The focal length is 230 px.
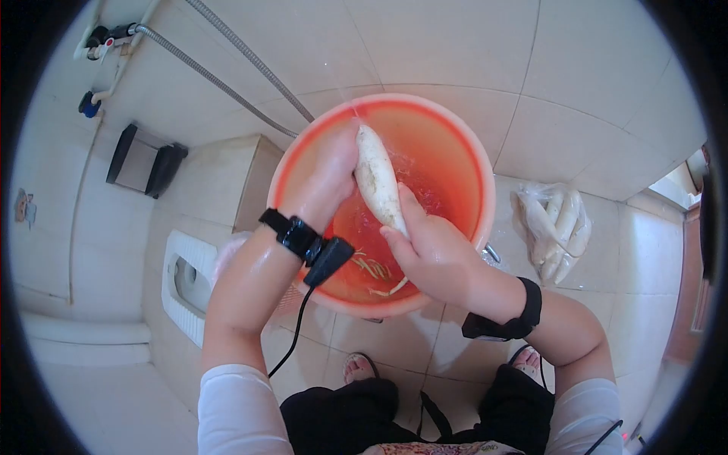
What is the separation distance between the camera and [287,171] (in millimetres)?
371

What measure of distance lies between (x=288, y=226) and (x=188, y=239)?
707 mm

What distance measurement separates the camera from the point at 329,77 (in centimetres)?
36.0

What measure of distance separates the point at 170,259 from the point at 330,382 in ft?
2.680

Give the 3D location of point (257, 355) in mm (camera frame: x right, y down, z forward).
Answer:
(-123, 148, 220)

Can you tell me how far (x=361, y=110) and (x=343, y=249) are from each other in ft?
0.811

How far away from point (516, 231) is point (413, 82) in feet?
1.584

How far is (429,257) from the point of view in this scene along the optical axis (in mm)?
206

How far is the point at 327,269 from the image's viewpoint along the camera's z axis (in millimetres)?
273

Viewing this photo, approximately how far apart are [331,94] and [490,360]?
737 mm

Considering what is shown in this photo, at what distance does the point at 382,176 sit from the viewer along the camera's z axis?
0.871 ft

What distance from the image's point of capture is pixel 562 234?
422 millimetres

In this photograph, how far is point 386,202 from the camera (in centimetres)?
25.3

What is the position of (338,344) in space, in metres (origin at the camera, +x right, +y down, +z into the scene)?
(-0.075, 0.351, 0.638)

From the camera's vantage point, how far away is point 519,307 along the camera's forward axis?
0.180 metres

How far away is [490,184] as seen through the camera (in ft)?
0.861

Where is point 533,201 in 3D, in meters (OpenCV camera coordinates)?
(0.416, -0.063, 0.454)
